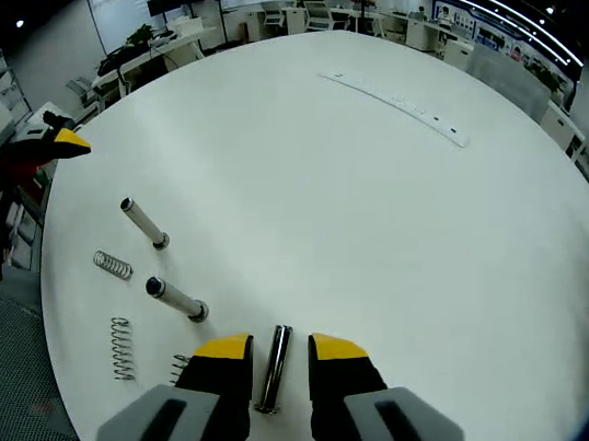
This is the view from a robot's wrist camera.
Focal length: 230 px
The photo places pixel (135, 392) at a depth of 107 mm.
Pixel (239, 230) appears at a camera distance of 188 mm.
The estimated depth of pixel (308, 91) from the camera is 337 mm.
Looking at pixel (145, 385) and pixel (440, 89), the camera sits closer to pixel (145, 385).
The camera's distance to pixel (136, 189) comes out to 230 mm.
